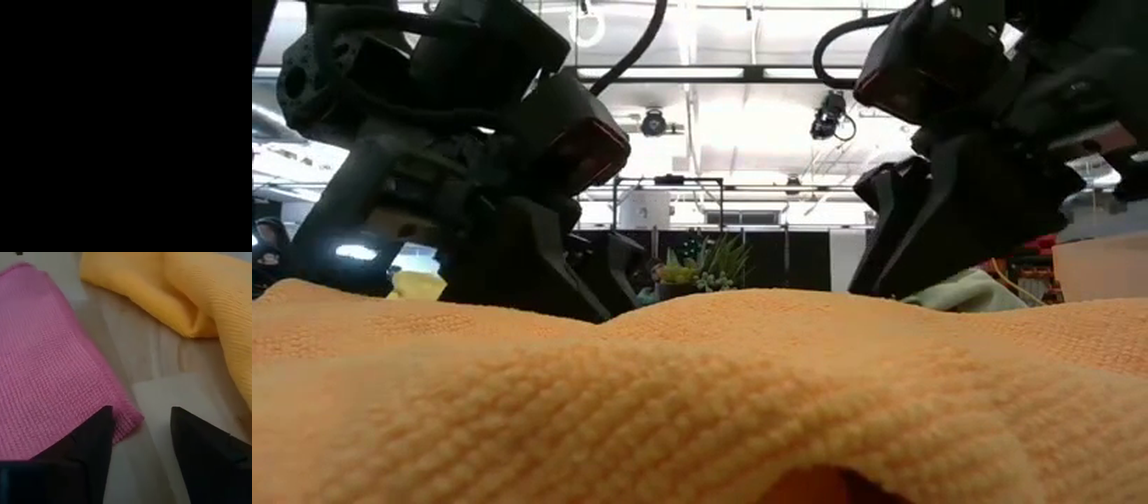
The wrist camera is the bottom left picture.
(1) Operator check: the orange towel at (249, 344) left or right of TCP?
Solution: Going by the photo, right.
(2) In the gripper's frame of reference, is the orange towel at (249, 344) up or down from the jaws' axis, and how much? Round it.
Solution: Target offset 4 cm up.
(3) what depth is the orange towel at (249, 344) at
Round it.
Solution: 10 cm from the camera.
